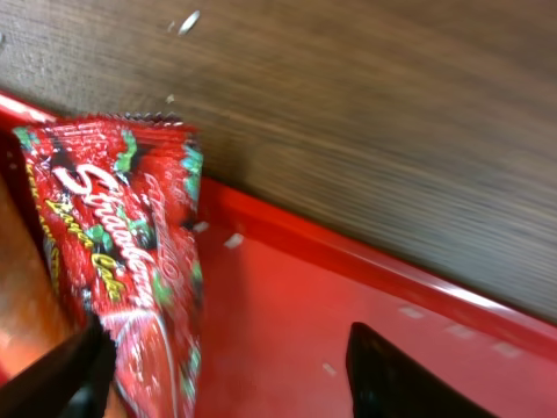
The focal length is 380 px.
Question: fingertips—the red snack wrapper at x=111, y=166 distance in metres? Return JSON.
Answer: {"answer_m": 0.056}

